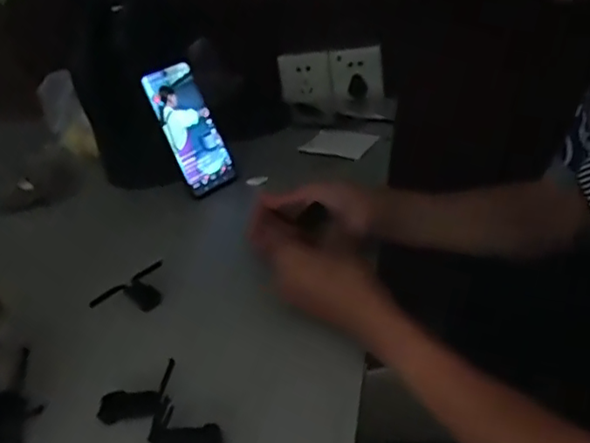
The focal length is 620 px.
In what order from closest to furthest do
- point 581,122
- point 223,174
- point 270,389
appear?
point 270,389 → point 581,122 → point 223,174

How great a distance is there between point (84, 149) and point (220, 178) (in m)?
0.25

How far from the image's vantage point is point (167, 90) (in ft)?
2.53

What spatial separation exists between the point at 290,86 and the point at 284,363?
69.4 centimetres

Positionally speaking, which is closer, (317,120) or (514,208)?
(514,208)

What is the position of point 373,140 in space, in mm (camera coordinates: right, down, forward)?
(119, -122, 931)

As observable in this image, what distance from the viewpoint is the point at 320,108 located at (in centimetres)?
99.6

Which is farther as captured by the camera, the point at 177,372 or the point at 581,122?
the point at 581,122

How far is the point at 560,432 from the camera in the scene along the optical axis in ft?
1.24

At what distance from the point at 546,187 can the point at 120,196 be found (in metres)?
0.52

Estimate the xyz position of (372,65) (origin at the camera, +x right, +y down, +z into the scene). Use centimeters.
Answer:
(13.3, -26.7, 106.9)

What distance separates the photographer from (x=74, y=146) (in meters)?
0.94

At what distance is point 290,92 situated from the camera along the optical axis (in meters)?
1.11

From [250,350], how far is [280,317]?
0.04 meters

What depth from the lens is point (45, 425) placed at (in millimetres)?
477

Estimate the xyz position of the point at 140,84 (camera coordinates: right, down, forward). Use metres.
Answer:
(-0.186, -0.166, 0.748)

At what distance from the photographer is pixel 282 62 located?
3.534 ft

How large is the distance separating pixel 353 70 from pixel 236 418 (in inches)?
29.97

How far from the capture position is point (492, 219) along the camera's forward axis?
680mm

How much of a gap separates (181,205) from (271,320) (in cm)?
29.8

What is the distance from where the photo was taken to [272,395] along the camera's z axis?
50.5 cm

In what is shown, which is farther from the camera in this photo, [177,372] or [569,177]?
[569,177]

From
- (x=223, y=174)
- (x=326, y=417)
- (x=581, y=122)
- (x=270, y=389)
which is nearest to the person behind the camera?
(x=326, y=417)
